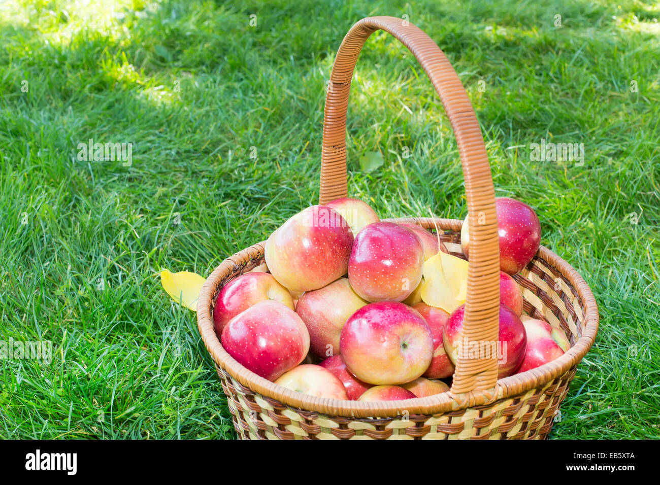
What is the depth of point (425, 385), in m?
1.171
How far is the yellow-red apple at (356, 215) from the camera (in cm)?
126.9
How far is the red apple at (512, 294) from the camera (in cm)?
122.1
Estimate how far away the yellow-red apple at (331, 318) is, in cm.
120.8
